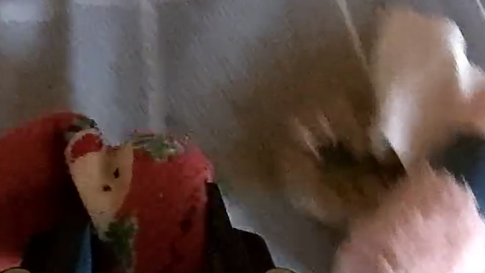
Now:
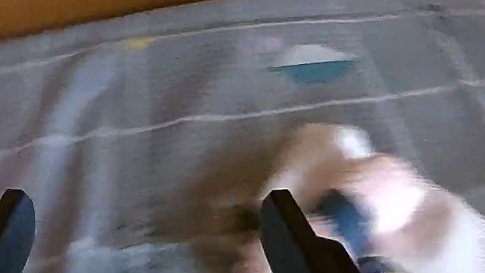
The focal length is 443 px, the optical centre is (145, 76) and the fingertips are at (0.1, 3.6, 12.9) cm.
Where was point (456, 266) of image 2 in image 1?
out of view
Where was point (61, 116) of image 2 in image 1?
out of view
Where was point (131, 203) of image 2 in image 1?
[144, 120]
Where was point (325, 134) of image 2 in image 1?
[427, 33]
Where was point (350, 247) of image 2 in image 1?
out of view
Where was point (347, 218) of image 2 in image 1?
[483, 178]
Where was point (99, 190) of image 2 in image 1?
[89, 95]
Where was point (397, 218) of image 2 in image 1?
out of view
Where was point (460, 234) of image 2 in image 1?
out of view
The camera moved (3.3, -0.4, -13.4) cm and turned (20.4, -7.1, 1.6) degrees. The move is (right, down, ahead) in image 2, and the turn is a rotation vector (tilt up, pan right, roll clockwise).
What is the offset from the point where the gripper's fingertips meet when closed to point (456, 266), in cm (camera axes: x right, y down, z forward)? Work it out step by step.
Same point in image 1: out of view, so can't triangulate
Depth ≈ 20.6 cm
Right of the camera ≈ 19.4 cm
Down from the camera ≈ 11.8 cm
From the fingertips = (right, down, depth) - fingertips = (19.4, 11.8, 20.6) - (0.1, 3.6, 12.9) = (19.3, 8.2, 7.7) cm
Would closing now pinch that exact spot? no
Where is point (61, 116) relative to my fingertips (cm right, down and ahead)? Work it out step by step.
Same point in image 1: out of view, so can't triangulate
Depth ≈ 37.3 cm
Right of the camera = (x - centre x) · depth / focal length = (61 - 145) · 37.3 / 443 = -7.1 cm
Down from the camera = (y - centre y) · depth / focal length = (116 - 76) · 37.3 / 443 = 3.4 cm
From the fingertips = (right, down, depth) - fingertips = (-7.1, 3.4, 37.3) - (0.1, 3.6, 12.9) = (-7.2, -0.2, 24.4) cm
Would closing now pinch that exact spot? no
